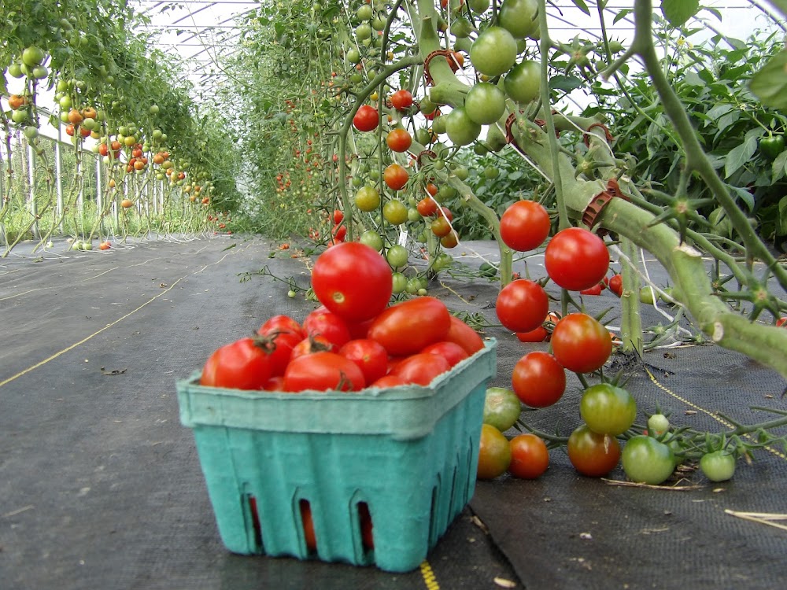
Which has more distance from the camera: the green tomato at pixel (x=647, y=460) or the basket of red tomatoes at pixel (x=342, y=422)?
Answer:
That would be the green tomato.
what's the real distance the basket of red tomatoes at pixel (x=342, y=422) to the red vine clip at pixel (x=601, y=204)
Answer:
My estimate is 188 millimeters.
Check: the red vine clip at pixel (x=601, y=204) nearer than 1100 millimeters to camera?
Answer:
Yes
Can you measure the green tomato at pixel (x=647, y=460) to the point at (x=378, y=475)?
Answer:
I get 156 millimeters.
I want to know how far the point at (x=365, y=268) is from the camera.
Answer:
Around 408 millimeters.
distance camera the point at (x=505, y=468)
Answer:
I'd estimate 462 millimeters.
